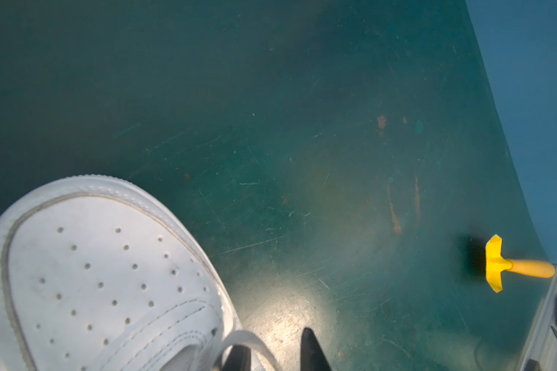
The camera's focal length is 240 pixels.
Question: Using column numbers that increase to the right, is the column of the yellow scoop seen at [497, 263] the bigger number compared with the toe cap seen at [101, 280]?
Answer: yes

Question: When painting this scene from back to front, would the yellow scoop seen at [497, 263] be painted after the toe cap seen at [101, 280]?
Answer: no

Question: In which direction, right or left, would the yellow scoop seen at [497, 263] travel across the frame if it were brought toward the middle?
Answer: left

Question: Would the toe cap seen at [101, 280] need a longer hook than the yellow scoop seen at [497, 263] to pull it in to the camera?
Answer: no

